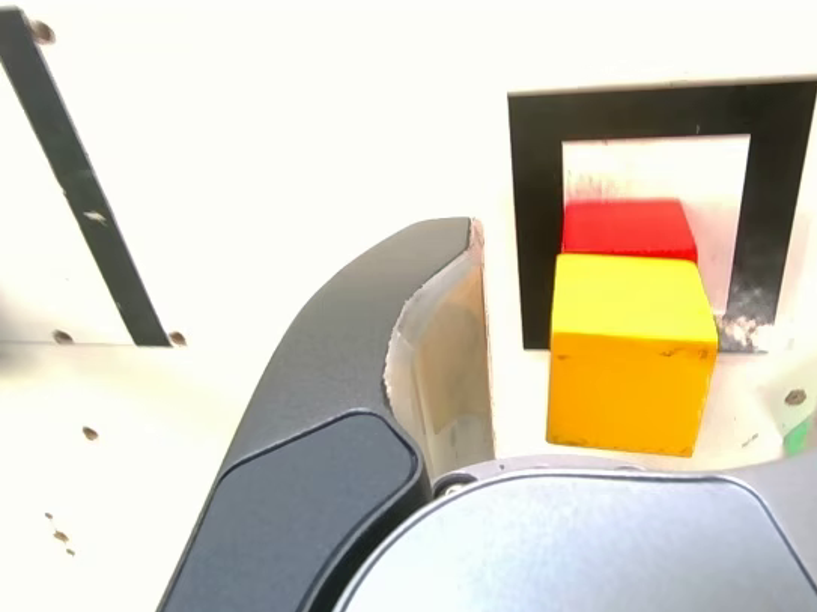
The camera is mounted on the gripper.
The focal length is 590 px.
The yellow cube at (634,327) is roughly 4 cm across.
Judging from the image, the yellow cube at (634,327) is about 6 cm long.
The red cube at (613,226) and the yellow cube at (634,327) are 5 cm apart.
